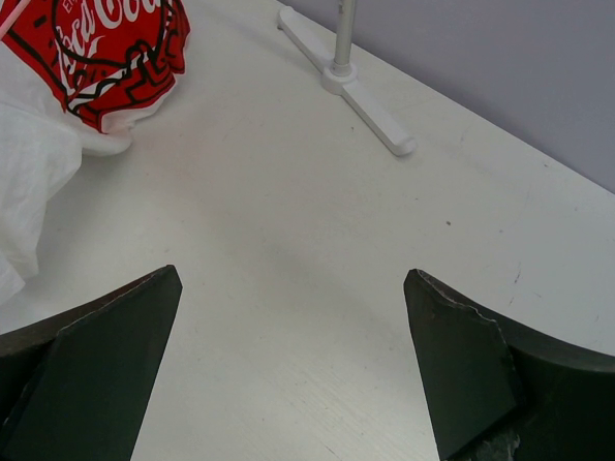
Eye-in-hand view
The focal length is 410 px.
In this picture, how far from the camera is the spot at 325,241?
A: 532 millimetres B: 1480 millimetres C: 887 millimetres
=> A: 532 millimetres
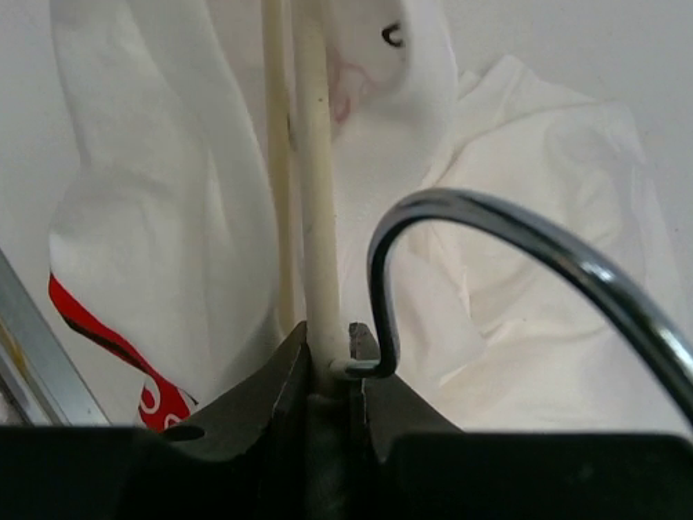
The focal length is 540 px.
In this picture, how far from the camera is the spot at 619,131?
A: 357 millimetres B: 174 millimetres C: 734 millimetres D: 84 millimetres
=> A: 357 millimetres
